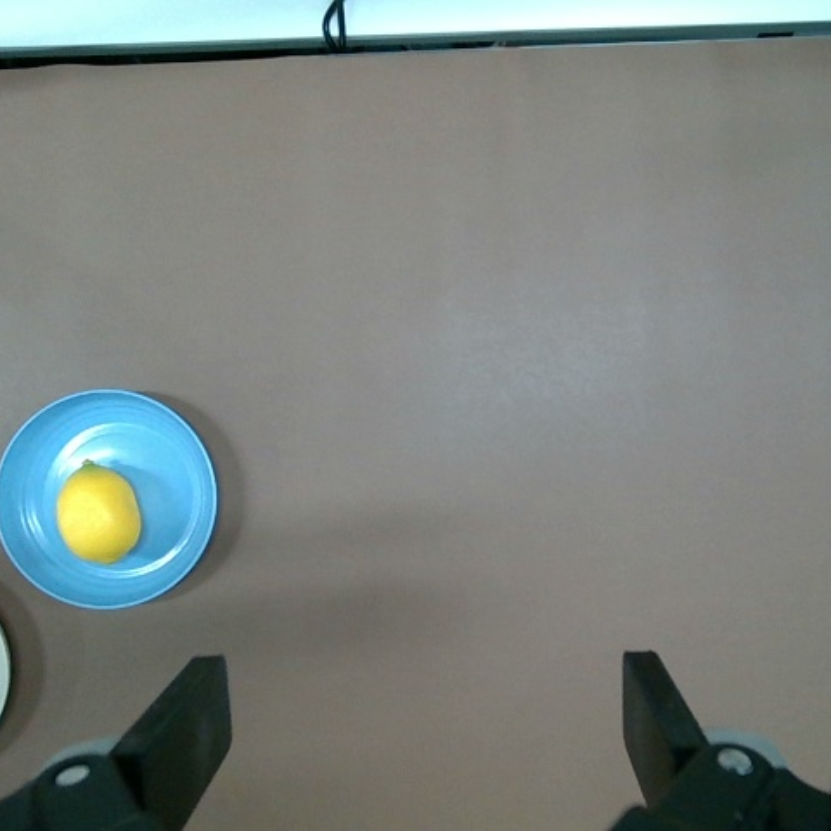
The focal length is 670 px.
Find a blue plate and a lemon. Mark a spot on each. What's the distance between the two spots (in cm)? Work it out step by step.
Blue plate: pixel (115, 428), depth ~ 61.6 cm
Lemon: pixel (96, 506), depth ~ 56.4 cm
Offset in the image plane ~ 6.6 cm
Depth offset = 61.6 - 56.4 = 5.2 cm
Distance = sqrt(offset in the image plane**2 + depth offset**2) = sqrt(6.6**2 + 5.2**2) = 8.4 cm
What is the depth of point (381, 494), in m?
0.635
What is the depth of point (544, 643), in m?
0.638
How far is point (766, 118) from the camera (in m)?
0.656
